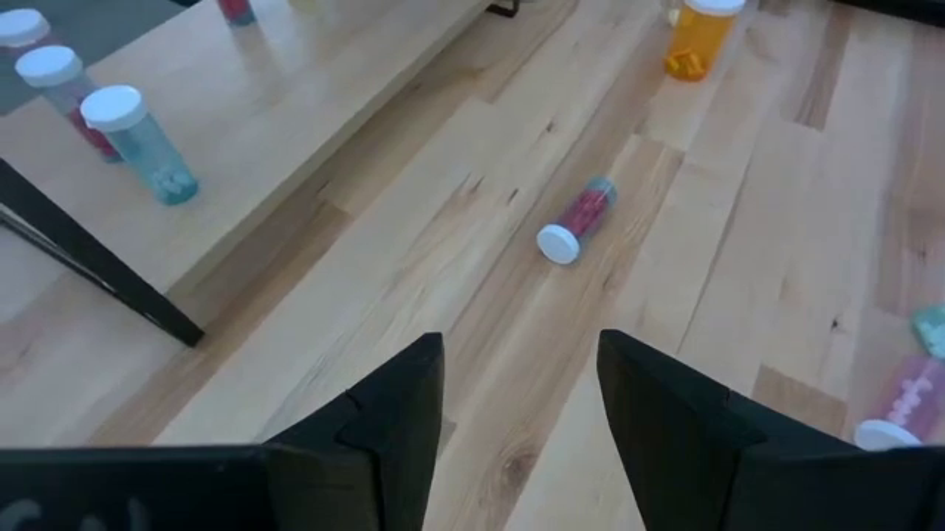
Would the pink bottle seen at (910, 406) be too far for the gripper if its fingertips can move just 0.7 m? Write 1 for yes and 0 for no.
0
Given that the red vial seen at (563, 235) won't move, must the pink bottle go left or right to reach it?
left
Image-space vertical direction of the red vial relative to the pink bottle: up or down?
up
